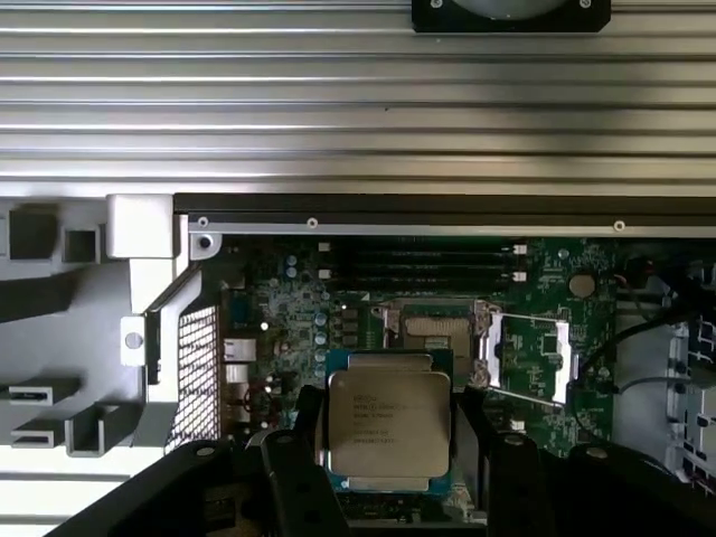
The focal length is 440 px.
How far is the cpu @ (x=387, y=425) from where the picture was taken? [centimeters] 13.9 cm
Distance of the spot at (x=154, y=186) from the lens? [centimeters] 36.6 cm
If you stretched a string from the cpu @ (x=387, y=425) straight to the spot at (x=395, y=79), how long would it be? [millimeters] 311 mm
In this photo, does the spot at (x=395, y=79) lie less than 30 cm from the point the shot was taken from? no
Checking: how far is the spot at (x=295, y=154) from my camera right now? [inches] 14.5 in
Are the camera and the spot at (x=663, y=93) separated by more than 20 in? no
